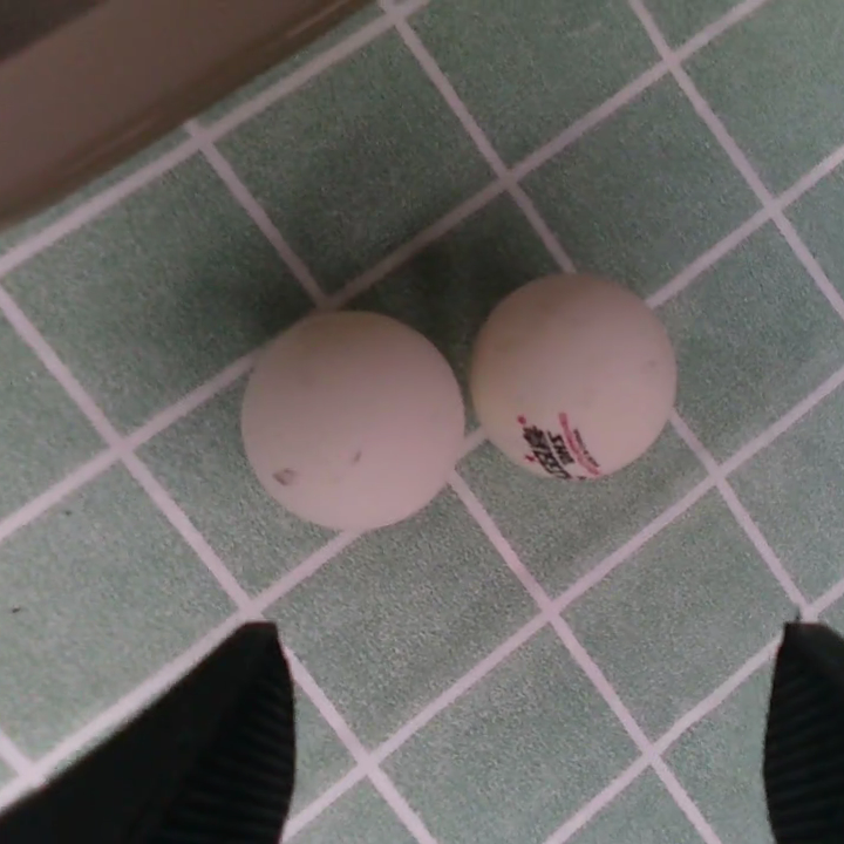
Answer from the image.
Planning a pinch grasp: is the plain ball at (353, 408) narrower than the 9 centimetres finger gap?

Yes

